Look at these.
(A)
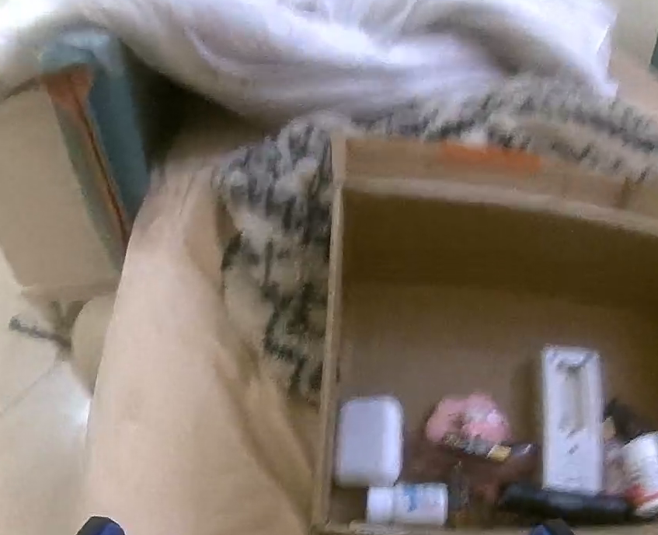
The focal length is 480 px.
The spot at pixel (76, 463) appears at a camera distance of 76 cm.
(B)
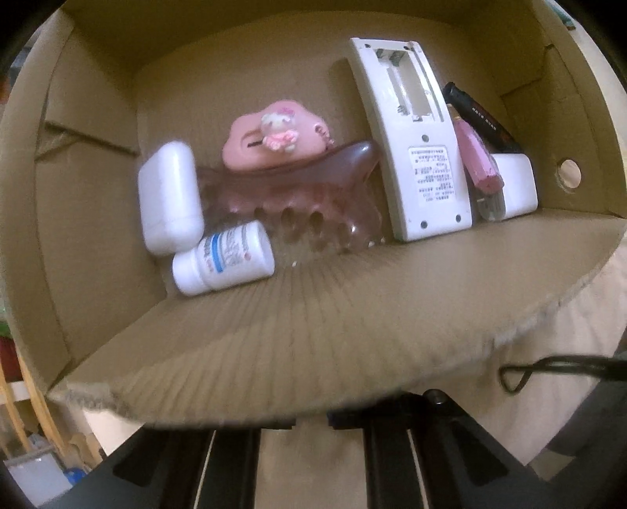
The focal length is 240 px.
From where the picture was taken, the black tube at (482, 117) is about 11 cm away.
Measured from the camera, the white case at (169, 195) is 9 cm away.
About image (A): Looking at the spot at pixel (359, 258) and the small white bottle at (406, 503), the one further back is the spot at pixel (359, 258).
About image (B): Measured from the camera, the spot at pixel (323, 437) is 11 cm away.
